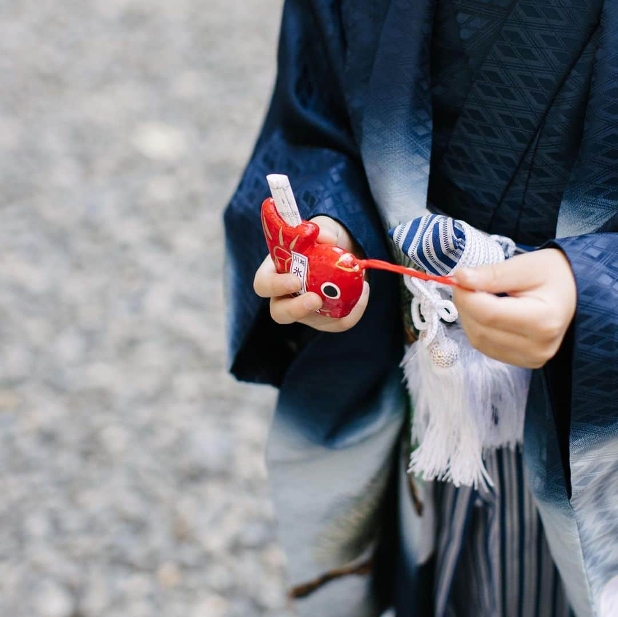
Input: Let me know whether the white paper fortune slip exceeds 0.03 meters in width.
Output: nope
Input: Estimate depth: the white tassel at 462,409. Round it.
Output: Roughly 0.78 meters.
